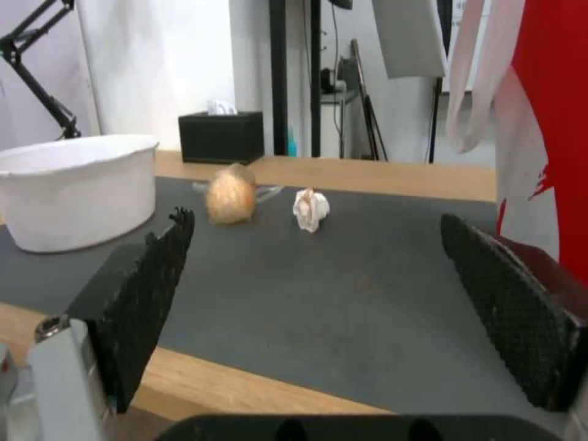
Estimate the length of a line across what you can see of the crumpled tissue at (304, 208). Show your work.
True span ~ 5.7 cm
Opposite edges: (292, 204), (326, 216)
Span in the image = sqrt((326 - 292)**2 + (216 - 204)**2) = 36 px
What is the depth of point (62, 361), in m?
0.062
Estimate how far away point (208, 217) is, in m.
0.485
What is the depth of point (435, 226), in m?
0.444
